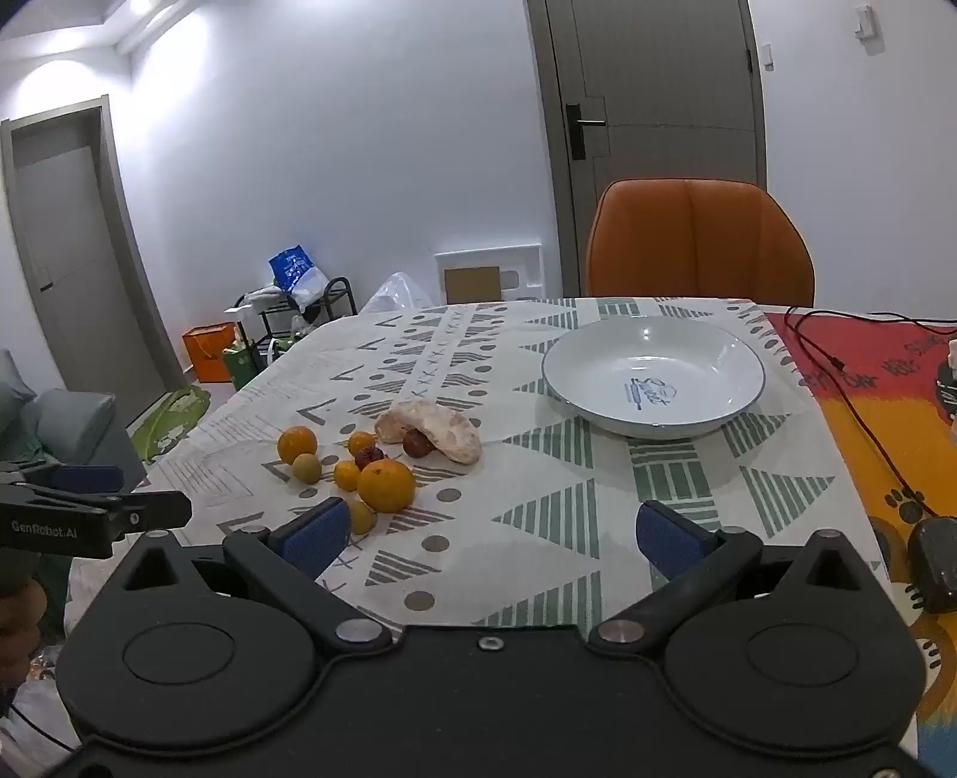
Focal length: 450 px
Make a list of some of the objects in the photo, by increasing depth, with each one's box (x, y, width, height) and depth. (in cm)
small yellow fruit: [347, 500, 29, 36]; 30.1 cm
orange fruit: [358, 459, 58, 54]; 31.0 cm
small yellow fruit: [333, 460, 28, 32]; 34.2 cm
dark red fruit: [355, 446, 31, 24]; 35.5 cm
small yellow fruit: [291, 453, 31, 32]; 35.5 cm
beige flat bread: [375, 399, 106, 65]; 36.9 cm
dark red fruit: [403, 428, 32, 31]; 37.0 cm
orange fruit: [277, 426, 41, 39]; 37.1 cm
orange fruit: [347, 431, 29, 26]; 37.6 cm
white enamel plate: [542, 316, 224, 124]; 42.2 cm
orange leather chair: [586, 180, 228, 126]; 77.3 cm
gray door: [545, 0, 219, 263]; 132.9 cm
white plastic bag: [360, 272, 74, 42]; 178.5 cm
white plastic bag: [291, 266, 38, 45]; 190.8 cm
white plastic bag: [243, 285, 43, 29]; 194.5 cm
orange box: [183, 323, 52, 60]; 221.7 cm

